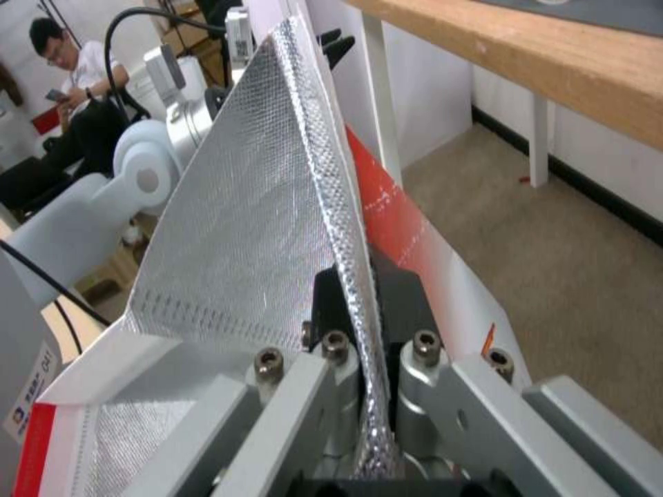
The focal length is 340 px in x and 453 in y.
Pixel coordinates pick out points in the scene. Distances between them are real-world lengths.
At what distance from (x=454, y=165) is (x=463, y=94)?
0.274 m

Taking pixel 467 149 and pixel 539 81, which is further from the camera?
pixel 467 149

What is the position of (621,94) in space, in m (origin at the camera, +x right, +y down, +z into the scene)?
(0.143, -0.058, 0.165)

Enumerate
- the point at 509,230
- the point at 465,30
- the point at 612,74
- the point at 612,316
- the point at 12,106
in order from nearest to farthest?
the point at 612,74
the point at 465,30
the point at 612,316
the point at 509,230
the point at 12,106

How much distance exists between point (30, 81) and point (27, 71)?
58mm

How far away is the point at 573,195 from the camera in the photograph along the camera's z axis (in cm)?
109.4

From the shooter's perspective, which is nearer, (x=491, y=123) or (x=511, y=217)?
(x=511, y=217)

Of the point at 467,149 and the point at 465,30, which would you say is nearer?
the point at 465,30

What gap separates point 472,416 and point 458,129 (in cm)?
165.5

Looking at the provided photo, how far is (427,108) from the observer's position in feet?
4.854

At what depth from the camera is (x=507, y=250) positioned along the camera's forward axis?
107.0 centimetres

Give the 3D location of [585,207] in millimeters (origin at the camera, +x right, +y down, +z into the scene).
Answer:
(796, -98, 1051)

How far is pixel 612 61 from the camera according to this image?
0.576 feet

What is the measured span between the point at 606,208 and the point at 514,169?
31.9 centimetres

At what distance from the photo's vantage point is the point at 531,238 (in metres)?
1.061

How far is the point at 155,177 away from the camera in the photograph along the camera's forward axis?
1.356ft

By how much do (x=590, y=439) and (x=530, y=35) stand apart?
9.05 inches

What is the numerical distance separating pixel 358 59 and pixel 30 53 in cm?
296.6

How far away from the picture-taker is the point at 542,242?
1036 mm

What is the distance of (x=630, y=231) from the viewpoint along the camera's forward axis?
3.097 feet

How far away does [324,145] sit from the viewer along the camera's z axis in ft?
0.383

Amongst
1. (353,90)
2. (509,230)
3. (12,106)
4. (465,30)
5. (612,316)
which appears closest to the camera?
(465,30)

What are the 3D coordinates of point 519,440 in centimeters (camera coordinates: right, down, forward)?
(3.5, 2.7, 6.2)
